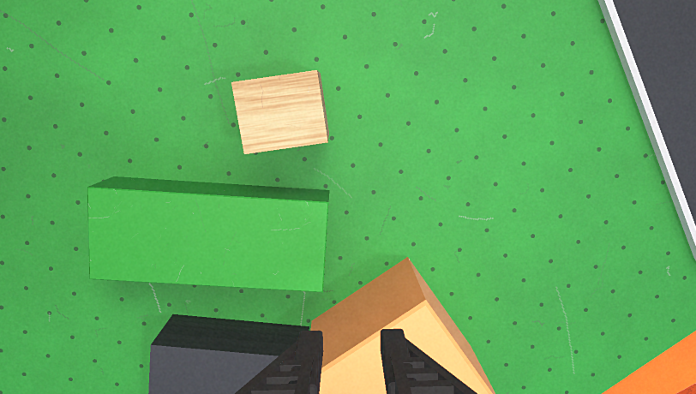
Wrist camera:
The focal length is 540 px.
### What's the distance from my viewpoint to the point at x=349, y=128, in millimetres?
Approximately 227 mm.

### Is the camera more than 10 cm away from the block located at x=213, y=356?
Yes

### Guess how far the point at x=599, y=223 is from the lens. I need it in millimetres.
It's about 237 mm away.

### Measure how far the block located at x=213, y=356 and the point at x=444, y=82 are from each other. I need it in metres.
Roughly 0.144 m.

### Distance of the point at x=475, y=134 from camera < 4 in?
No

